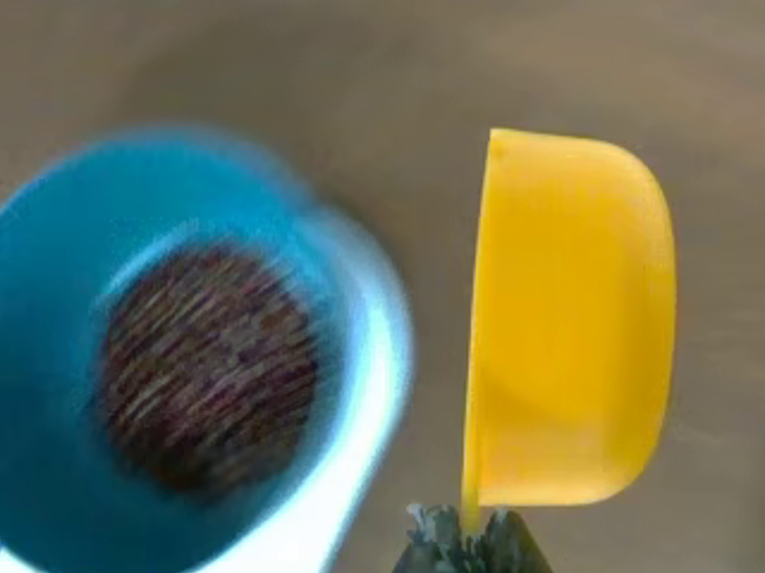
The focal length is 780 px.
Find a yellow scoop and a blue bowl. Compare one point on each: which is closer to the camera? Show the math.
Yellow scoop: pixel (572, 333), depth ≈ 9.5 cm
Blue bowl: pixel (158, 192), depth ≈ 33.1 cm
Depths: 9.5 < 33.1
Closer: yellow scoop
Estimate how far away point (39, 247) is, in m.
0.320
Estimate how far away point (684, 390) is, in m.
0.346
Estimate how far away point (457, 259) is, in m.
0.377
